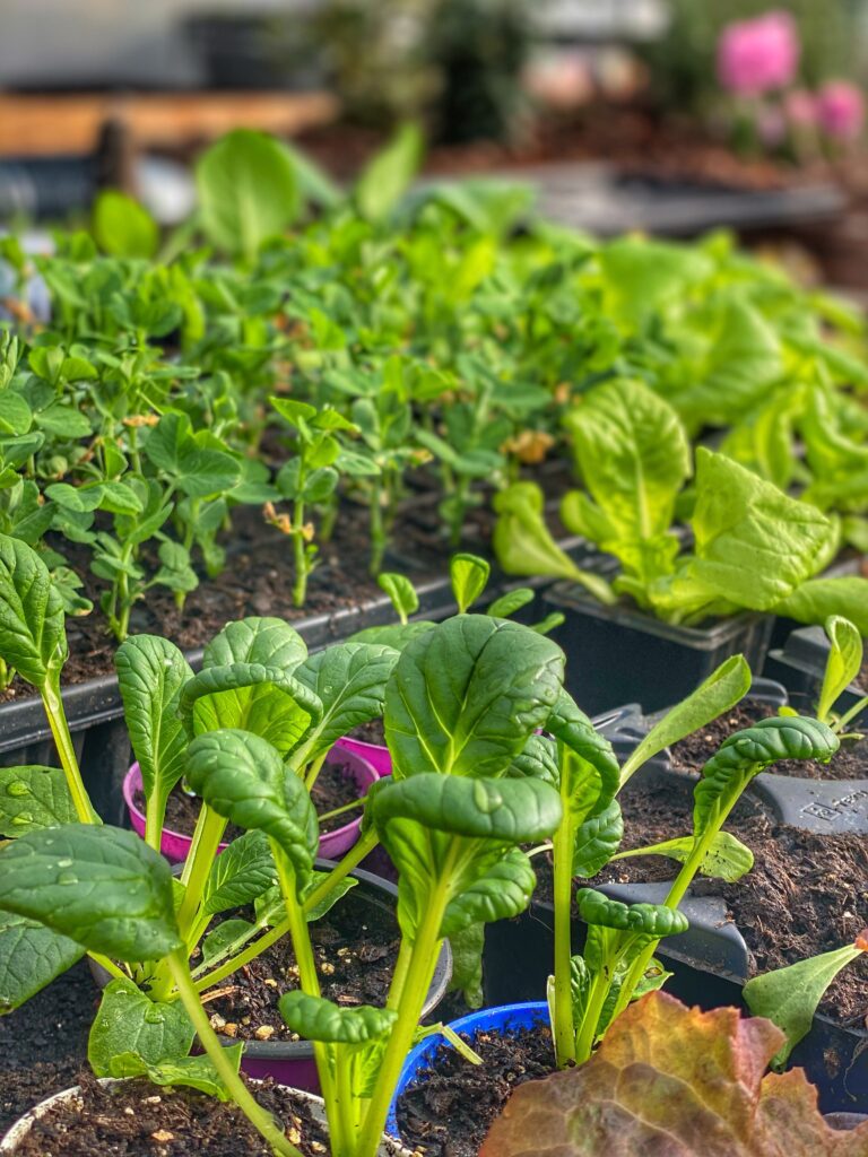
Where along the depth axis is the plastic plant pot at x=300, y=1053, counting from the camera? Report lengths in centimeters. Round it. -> 64 cm.
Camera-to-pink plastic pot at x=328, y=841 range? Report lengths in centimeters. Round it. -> 72 cm.
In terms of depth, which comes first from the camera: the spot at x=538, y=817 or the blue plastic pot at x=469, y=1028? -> The spot at x=538, y=817.
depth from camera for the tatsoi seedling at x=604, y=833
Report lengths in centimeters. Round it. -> 65 cm.
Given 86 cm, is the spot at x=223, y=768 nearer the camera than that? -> Yes.
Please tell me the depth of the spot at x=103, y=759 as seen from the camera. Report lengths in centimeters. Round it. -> 76 cm.
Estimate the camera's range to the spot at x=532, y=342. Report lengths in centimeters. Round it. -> 95 cm.
